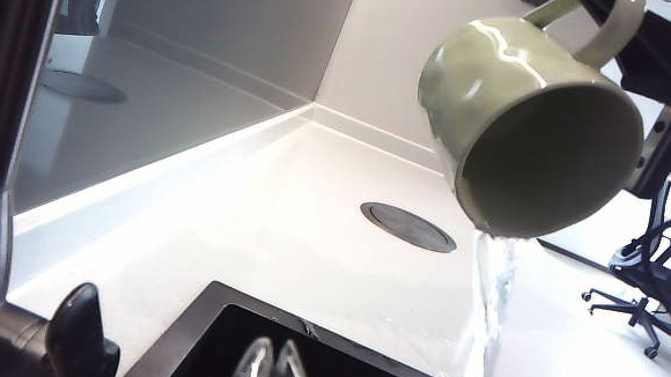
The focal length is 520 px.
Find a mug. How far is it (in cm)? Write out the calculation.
Location: (539, 137)
Edge pixels: (522, 17), (585, 217)
Size in pixels = sqrt((585 - 522)**2 + (217 - 17)**2) = 210 px
Actual size ~ 11.4 cm
Depth = focal length * actual size / size in pixels = 520 * 11.4 / 210 = 28.2 cm
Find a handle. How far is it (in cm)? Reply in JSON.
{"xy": [621, 24], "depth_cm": 24.0}
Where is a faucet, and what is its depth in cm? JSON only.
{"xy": [41, 371], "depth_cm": 21.0}
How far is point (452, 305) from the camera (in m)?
0.633
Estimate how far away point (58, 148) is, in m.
0.404
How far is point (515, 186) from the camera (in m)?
0.304
